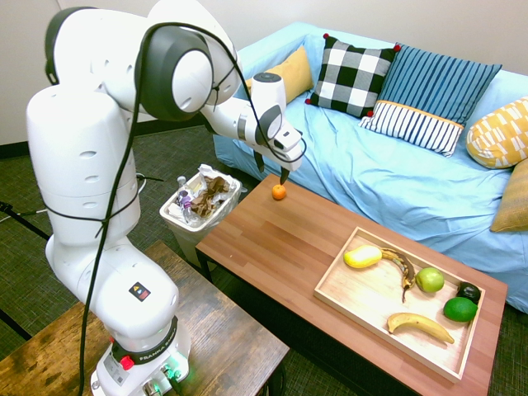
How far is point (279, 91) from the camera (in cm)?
79.7
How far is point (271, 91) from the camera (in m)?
0.783
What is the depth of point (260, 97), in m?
0.779
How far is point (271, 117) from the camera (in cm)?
77.6
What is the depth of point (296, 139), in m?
0.890
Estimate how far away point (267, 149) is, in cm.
97.1
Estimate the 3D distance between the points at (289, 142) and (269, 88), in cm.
15.9
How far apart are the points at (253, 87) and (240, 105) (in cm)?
5.6
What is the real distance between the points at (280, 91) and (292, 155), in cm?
17.7
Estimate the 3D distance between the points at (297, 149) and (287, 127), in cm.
6.6
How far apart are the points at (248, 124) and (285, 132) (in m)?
0.153
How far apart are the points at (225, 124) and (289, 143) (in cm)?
18.4
